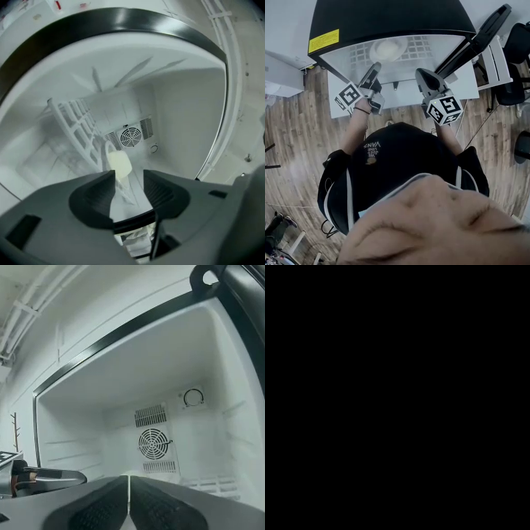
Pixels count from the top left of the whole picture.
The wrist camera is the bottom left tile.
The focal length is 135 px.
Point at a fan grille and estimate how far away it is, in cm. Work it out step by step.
Pixel: (153, 444)
Edge pixels: (142, 432), (164, 454)
Span in pixels = √((164 - 142)² + (454 - 432)²) = 31 px
Physical span ≈ 8.1 cm
Distance from the camera = focal length × physical span / span in pixels = 135 × 8.1 / 31 = 35.3 cm
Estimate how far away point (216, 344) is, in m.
0.137
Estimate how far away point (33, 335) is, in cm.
213.9
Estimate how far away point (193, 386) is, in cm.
30.1
